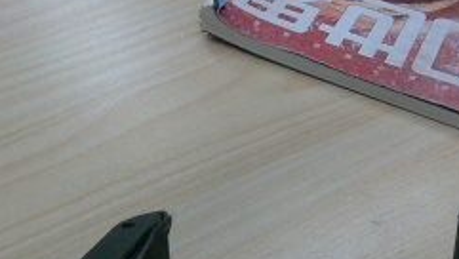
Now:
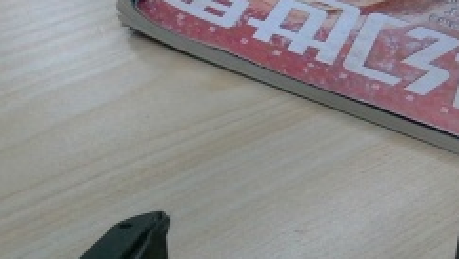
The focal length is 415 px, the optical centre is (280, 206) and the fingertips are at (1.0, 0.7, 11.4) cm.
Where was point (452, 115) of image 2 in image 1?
out of view
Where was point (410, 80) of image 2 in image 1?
out of view
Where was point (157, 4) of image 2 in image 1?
[235, 12]
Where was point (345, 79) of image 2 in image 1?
[414, 80]
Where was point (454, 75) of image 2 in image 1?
out of view
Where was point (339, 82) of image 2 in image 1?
[409, 84]
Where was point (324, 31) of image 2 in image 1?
[392, 35]
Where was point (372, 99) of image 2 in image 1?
[441, 100]
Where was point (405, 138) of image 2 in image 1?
out of view
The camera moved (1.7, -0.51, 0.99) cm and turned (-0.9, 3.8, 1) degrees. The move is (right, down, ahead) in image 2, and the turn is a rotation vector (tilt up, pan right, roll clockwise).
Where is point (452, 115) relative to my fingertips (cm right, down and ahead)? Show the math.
In image 1: out of view, so can't triangulate
Depth ≈ 15.2 cm
Right of the camera = (x - centre x) × depth / focal length = (452 - 280) × 15.2 / 415 = 6.3 cm
Down from the camera = (y - centre y) × depth / focal length = (115 - 206) × 15.2 / 415 = -3.3 cm
Offset = (right, down, depth) - fingertips = (6.3, -3.3, 15.2) - (1.0, 0.7, 11.4) = (5.3, -4.0, 3.8) cm
Between the fingers? no
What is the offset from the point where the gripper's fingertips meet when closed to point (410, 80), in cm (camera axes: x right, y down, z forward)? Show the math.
In image 1: out of view, so can't triangulate
Depth ≈ 16.0 cm
Right of the camera = (x - centre x) × depth / focal length = (410 - 280) × 16.0 / 415 = 5.0 cm
Down from the camera = (y - centre y) × depth / focal length = (80 - 206) × 16.0 / 415 = -4.9 cm
Offset = (right, down, depth) - fingertips = (5.0, -4.9, 16.0) - (1.0, 0.7, 11.4) = (4.0, -5.6, 4.6) cm
Between the fingers? no
